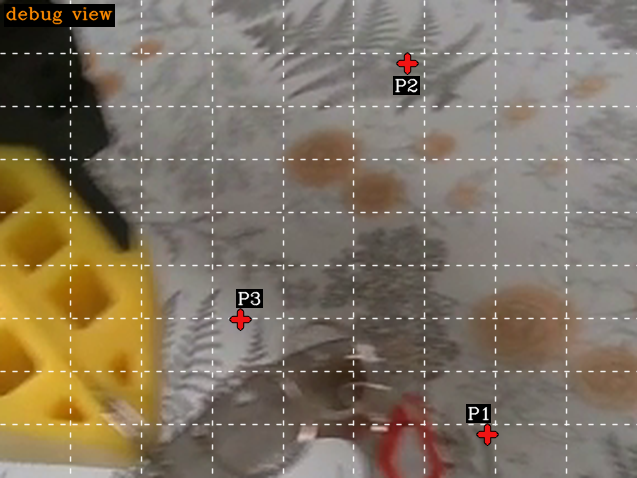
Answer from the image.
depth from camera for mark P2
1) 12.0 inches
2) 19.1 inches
2
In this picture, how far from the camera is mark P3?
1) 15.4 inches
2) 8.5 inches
1
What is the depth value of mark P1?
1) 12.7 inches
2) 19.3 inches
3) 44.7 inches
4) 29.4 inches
1
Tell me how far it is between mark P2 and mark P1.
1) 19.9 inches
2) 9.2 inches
2
